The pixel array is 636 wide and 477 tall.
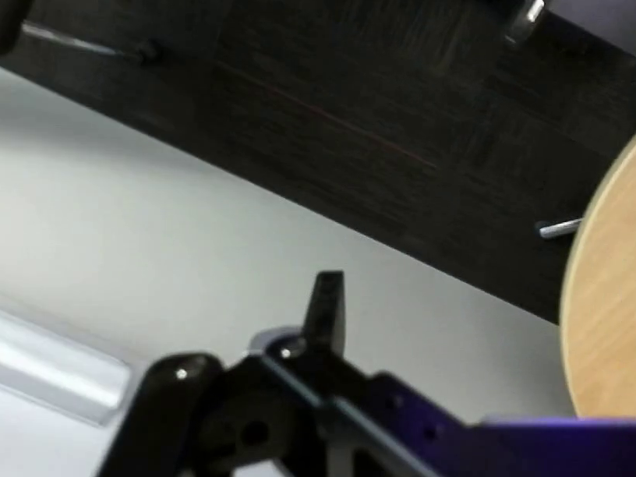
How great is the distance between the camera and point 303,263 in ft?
3.702

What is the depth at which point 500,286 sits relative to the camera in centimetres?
141.7

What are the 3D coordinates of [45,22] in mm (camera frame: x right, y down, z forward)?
(-655, -527, 1477)

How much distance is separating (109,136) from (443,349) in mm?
882

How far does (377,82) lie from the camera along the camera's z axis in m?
1.347

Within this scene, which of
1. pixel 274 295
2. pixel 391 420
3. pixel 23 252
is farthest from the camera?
pixel 274 295

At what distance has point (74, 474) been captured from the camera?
51.7 centimetres

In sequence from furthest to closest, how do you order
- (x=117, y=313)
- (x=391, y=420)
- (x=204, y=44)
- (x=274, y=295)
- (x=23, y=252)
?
(x=204, y=44)
(x=274, y=295)
(x=23, y=252)
(x=117, y=313)
(x=391, y=420)

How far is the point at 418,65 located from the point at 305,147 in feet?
1.112

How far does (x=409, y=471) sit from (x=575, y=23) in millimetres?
512

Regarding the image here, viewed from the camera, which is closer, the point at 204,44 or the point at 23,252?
the point at 23,252

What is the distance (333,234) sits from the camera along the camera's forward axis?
4.429ft

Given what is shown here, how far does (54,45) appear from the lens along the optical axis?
148.9cm

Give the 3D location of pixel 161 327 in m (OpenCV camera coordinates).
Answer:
(-0.197, 0.114, 0.764)

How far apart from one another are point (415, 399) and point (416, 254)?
1369mm

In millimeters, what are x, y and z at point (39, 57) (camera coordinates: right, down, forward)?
(-680, -448, 1502)

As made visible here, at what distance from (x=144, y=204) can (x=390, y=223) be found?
603 mm

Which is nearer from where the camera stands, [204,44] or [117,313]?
[117,313]

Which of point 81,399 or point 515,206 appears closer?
point 81,399

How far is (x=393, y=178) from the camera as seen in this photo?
1400mm

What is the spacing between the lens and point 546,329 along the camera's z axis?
1.337 meters

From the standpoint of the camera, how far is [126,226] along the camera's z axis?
0.980 m

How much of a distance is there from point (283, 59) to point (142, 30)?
351mm
